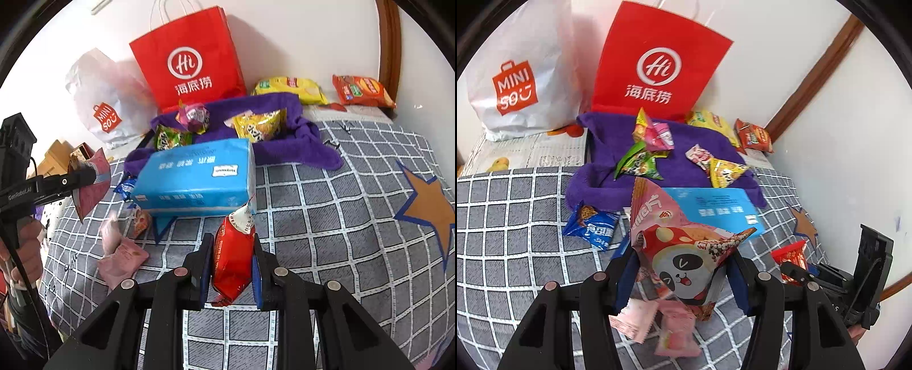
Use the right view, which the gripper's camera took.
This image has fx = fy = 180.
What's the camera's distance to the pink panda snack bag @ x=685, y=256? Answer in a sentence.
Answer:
From the lens, the pink panda snack bag @ x=685, y=256 is about 8.8 cm away.
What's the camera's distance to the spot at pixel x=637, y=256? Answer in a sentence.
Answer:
From the lens, the spot at pixel x=637, y=256 is about 10.3 cm away.
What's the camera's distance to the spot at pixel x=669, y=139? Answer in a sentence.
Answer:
From the lens, the spot at pixel x=669, y=139 is about 28.3 cm away.
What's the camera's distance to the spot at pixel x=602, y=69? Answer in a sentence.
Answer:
From the lens, the spot at pixel x=602, y=69 is about 22.5 cm away.
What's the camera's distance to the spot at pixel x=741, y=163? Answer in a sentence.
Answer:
From the lens, the spot at pixel x=741, y=163 is about 38.4 cm away.
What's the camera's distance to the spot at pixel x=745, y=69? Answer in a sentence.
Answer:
From the lens, the spot at pixel x=745, y=69 is about 39.9 cm away.
